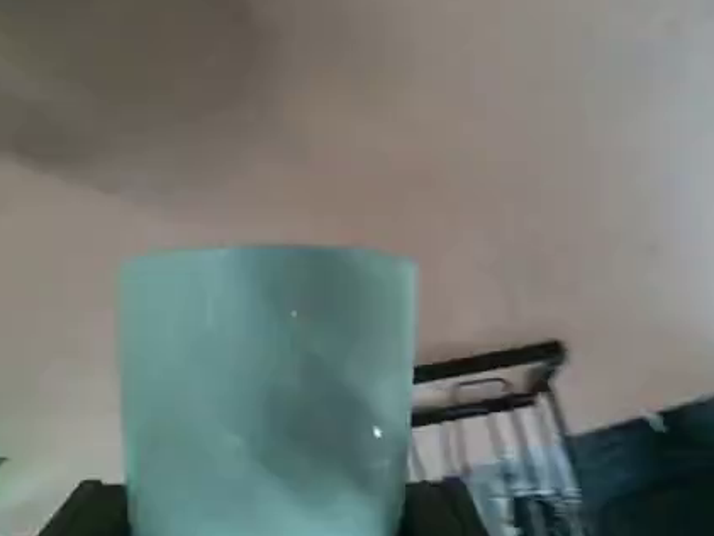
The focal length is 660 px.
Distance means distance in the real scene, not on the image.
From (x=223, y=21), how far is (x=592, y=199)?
20.8 cm

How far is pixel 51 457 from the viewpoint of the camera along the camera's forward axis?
524 millimetres

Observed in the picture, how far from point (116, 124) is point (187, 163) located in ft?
0.106

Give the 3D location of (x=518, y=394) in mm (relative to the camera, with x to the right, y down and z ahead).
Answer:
(143, 113, 592)

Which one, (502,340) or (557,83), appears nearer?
(557,83)

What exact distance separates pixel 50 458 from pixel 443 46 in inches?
18.67

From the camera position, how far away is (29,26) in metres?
0.181

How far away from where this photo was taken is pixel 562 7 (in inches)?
8.60

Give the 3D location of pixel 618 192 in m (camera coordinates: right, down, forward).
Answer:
(0.127, -0.036, 0.329)

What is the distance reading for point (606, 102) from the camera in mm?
266

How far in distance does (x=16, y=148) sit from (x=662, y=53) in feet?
0.764

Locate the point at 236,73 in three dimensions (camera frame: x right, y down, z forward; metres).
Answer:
(-0.039, -0.063, 0.213)

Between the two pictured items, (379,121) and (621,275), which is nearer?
(379,121)

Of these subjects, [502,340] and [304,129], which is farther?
[502,340]

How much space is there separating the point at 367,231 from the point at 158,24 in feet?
0.485

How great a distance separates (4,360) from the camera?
0.354 metres

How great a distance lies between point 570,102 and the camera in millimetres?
261

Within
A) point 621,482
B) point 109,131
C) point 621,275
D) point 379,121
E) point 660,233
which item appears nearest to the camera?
point 109,131

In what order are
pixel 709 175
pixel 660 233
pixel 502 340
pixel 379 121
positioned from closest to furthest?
pixel 379 121, pixel 709 175, pixel 660 233, pixel 502 340

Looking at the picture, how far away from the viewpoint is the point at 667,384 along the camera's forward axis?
26.71 inches

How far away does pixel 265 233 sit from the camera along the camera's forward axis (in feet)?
0.975

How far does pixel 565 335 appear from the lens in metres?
0.493
